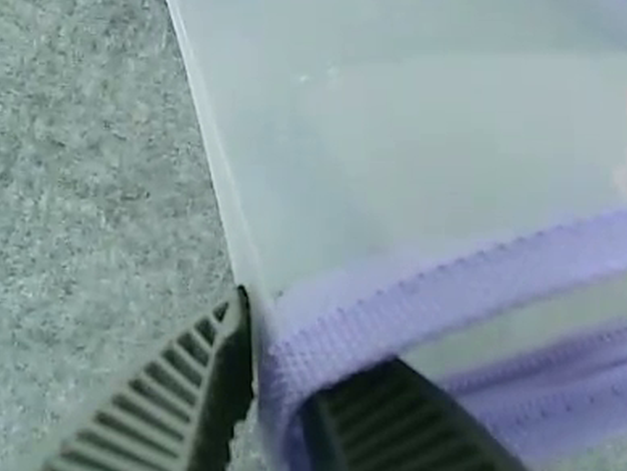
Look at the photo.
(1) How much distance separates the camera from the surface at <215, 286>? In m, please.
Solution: 0.268 meters
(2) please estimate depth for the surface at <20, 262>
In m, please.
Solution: 0.255 meters
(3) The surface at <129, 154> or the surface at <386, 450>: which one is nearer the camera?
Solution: the surface at <386, 450>
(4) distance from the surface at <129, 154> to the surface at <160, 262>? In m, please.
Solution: 0.041 meters
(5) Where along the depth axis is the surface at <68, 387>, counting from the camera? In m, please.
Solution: 0.259 meters
